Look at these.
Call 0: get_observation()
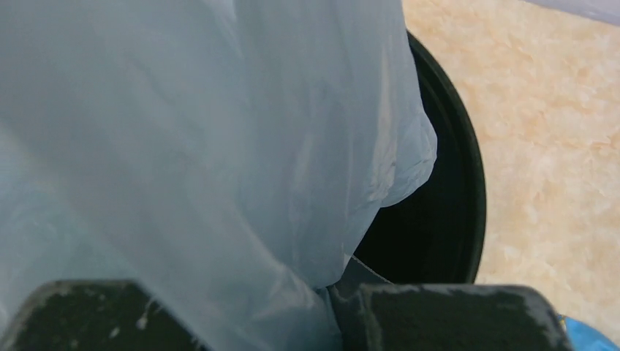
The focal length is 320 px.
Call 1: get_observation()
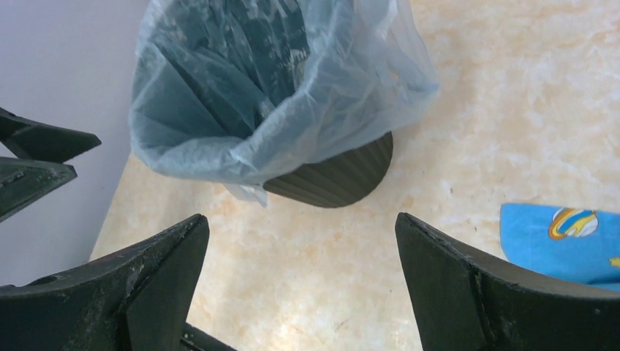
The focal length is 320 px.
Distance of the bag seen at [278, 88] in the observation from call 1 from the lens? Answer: Maybe 44.2 cm.
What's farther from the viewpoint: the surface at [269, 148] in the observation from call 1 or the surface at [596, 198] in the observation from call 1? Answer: My answer is the surface at [596, 198] in the observation from call 1.
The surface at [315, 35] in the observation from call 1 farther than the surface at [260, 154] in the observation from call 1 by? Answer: It's 4.1 cm farther away.
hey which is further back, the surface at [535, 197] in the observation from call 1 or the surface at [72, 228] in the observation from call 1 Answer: That would be the surface at [72, 228] in the observation from call 1.
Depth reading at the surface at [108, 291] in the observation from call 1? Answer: Estimated at 7.4 cm.
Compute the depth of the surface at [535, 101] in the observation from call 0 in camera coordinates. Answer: About 42.4 cm.
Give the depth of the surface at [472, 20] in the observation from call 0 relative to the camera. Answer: It's about 44.7 cm away.
